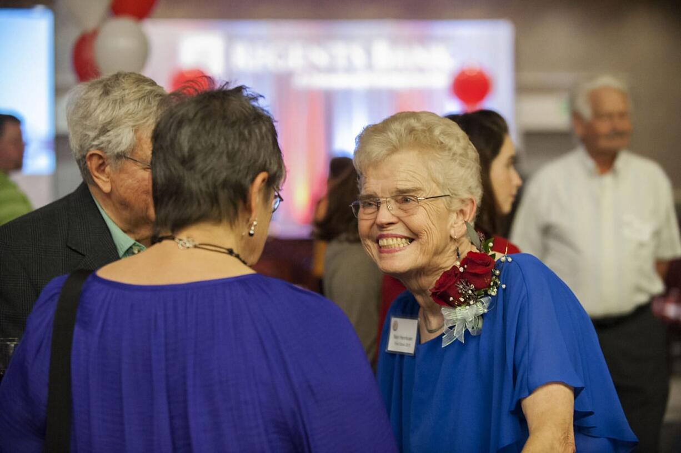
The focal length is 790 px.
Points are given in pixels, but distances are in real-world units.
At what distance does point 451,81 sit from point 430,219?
6981mm

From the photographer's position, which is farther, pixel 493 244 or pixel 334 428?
pixel 493 244

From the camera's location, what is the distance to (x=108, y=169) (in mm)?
2094

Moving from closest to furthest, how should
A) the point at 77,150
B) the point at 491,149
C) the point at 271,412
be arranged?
the point at 271,412 < the point at 77,150 < the point at 491,149

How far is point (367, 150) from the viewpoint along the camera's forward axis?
6.61ft

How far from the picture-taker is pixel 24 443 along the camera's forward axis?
1.45 meters

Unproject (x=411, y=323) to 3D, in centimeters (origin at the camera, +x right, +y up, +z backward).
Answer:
(19, -27, -216)

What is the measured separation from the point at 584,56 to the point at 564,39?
316 millimetres

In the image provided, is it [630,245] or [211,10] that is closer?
[630,245]

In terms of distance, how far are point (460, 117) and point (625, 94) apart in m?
1.85

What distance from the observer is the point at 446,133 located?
1.97 metres

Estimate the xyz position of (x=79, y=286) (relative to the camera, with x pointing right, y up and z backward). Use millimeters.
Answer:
(-460, -106, -1390)

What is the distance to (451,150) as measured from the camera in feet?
6.42

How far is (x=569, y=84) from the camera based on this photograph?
926 cm

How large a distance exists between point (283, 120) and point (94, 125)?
6.87 meters

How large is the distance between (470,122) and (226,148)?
67.3 inches

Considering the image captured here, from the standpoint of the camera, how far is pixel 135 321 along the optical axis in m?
1.31

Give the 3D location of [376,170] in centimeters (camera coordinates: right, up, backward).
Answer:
(9, 14, -200)

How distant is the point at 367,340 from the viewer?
318 cm

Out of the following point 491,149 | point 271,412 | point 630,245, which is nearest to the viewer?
point 271,412

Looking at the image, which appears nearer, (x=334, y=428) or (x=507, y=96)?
(x=334, y=428)

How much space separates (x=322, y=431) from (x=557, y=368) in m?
0.64

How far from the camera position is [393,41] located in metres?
8.78
